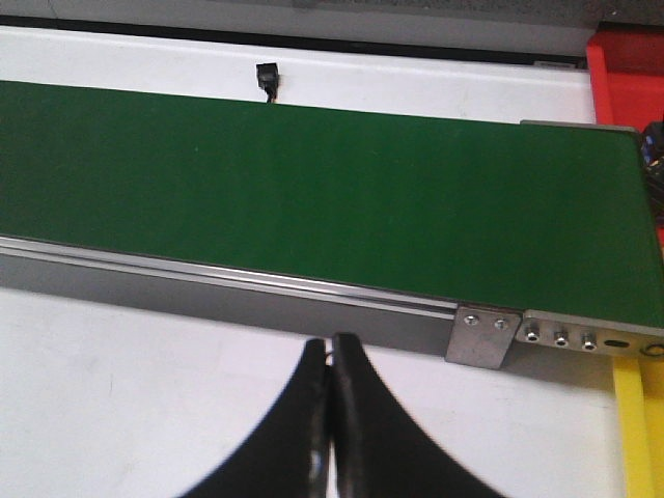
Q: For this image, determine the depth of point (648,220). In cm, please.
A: roughly 30.1 cm
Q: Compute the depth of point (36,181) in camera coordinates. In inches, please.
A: roughly 14.0 in
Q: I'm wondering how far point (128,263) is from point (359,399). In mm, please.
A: roughly 263 mm
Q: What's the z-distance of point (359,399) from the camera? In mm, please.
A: roughly 84 mm
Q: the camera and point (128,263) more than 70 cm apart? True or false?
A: false
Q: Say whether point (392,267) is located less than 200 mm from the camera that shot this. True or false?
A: false
